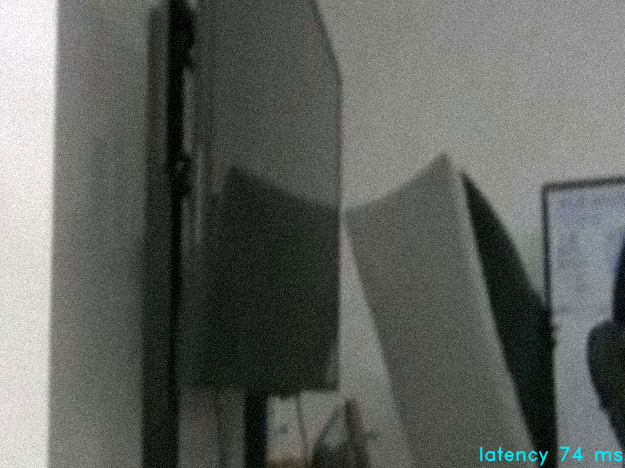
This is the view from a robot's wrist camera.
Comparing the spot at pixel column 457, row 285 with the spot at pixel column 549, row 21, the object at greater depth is the spot at pixel column 549, row 21.
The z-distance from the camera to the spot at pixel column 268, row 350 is 3 feet.
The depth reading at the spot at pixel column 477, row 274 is 5 feet.
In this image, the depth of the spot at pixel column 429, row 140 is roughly 9 feet.
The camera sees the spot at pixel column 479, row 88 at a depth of 9 feet.
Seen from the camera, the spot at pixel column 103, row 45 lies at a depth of 3 feet.
